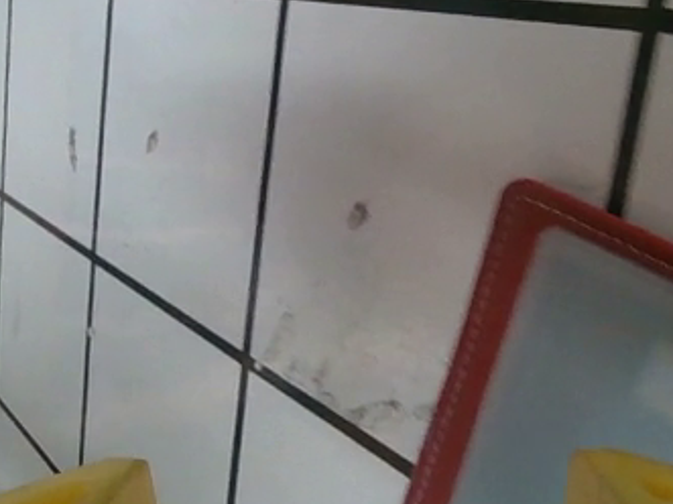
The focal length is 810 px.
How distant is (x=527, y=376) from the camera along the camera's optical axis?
0.15m

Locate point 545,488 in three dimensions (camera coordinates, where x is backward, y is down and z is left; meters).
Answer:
(-0.153, 0.044, -0.039)

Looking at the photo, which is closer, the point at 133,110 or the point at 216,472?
the point at 216,472

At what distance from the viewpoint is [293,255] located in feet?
0.68

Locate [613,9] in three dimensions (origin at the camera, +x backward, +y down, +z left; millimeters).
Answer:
(-133, -41, -47)

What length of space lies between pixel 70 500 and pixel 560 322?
0.10m

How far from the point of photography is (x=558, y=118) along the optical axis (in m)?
0.14

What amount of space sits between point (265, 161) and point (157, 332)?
0.271 ft

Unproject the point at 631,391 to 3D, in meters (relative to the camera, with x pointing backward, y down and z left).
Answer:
(-0.137, 0.023, -0.050)

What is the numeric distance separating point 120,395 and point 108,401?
0.48 inches

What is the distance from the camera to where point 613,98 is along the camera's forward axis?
0.442ft

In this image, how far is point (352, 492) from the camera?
0.644 ft

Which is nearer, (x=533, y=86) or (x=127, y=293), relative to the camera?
(x=533, y=86)

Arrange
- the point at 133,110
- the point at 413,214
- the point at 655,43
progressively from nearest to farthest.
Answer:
the point at 655,43 < the point at 413,214 < the point at 133,110

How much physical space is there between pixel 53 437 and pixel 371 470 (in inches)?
7.78

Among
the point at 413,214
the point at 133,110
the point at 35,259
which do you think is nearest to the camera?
the point at 413,214

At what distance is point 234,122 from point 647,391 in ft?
0.43

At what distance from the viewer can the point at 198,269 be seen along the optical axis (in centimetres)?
24.1

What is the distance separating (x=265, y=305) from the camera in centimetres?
21.7

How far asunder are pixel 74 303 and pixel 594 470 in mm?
263

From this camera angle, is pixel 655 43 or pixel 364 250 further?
pixel 364 250

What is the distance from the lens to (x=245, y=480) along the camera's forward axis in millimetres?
232

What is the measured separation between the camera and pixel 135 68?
0.860ft
